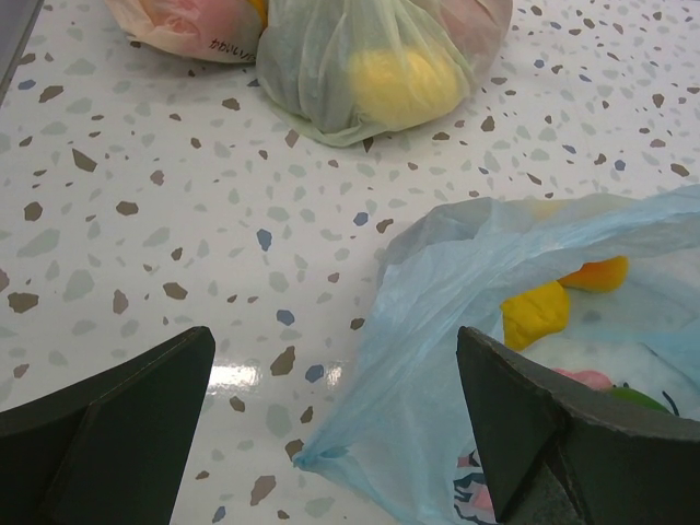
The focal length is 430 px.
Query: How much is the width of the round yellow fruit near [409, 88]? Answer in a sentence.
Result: The real width of the round yellow fruit near [409, 88] is roughly 64 mm.
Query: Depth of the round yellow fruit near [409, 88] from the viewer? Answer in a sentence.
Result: In camera coordinates, the round yellow fruit near [409, 88] has a depth of 356 mm.
